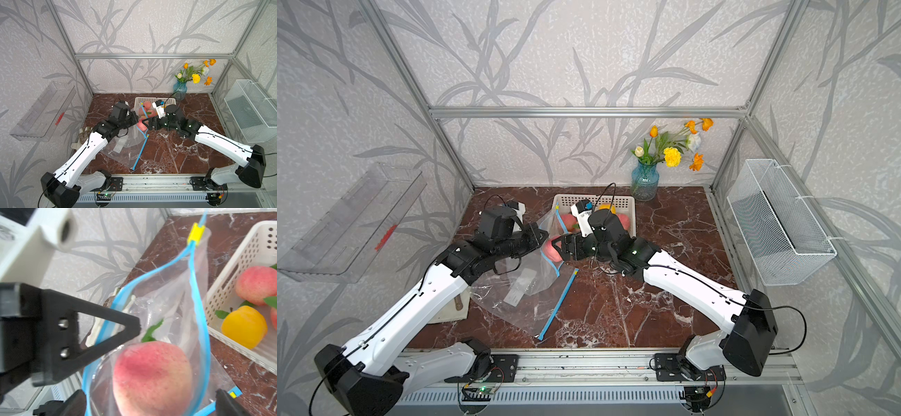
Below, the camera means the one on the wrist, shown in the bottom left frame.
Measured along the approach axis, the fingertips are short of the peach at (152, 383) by 2.1 cm.
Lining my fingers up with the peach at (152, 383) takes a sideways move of 0.2 cm to the right.
